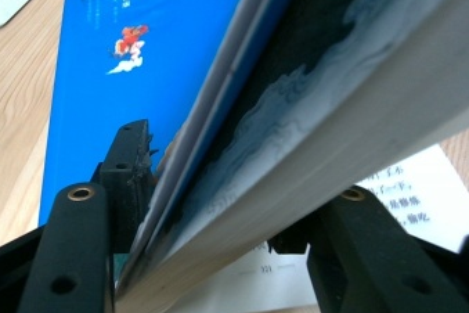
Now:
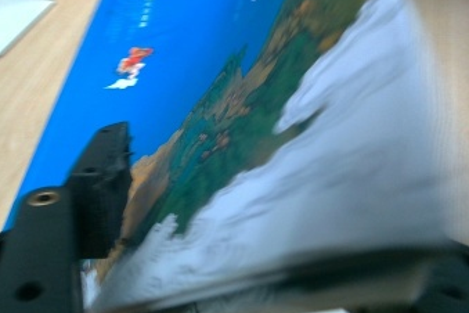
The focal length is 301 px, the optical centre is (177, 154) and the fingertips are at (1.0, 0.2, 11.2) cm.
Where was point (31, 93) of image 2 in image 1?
[31, 61]
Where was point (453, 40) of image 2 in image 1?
out of view
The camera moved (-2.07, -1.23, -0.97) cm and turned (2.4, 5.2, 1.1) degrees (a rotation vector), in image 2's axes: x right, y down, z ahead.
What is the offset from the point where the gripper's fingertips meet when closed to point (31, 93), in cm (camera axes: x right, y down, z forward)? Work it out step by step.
Match in image 1: (31, 61)
Lens distortion: small
With the camera's turn undone = (31, 61) rotated by (-2.4, -5.2, -1.1) degrees = (-4, 74)
Disparity in x = -4 − 31 = -35 px
Pixels from centre = -4 − 177 = -181 px
Depth = (focal length × move right − pixels from centre × move ahead) ÷ disparity = (301 × (-2.07) − (-181) × (-0.97)) ÷ (-35) = (-623.07 − 175.57) ÷ (-35) = -798.64 ÷ (-35) = 22.8 cm
Right of the camera = (x − centre x) × depth ÷ focal length = (31 − 177) × 22.8 ÷ 301 = -11.1 cm
Down from the camera = (y − centre y) × depth ÷ focal length = (93 − 154) × 22.8 ÷ 301 = -4.6 cm
From the fingertips = (right, down, depth) − fingertips = (-11.1, -4.6, 22.8) − (1.0, 0.2, 11.2) = (-12.1, -4.8, 11.6) cm
Between the fingers? no
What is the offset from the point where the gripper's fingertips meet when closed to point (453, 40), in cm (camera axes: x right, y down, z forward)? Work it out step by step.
Match in image 1: out of view, so can't triangulate
Estimated depth ≈ 20.3 cm
Right of the camera ≈ 18.8 cm
Down from the camera ≈ -7.7 cm
From the fingertips = (right, down, depth) − fingertips = (18.8, -7.7, 20.3) − (1.0, 0.2, 11.2) = (17.8, -7.9, 9.1) cm
Between the fingers? no
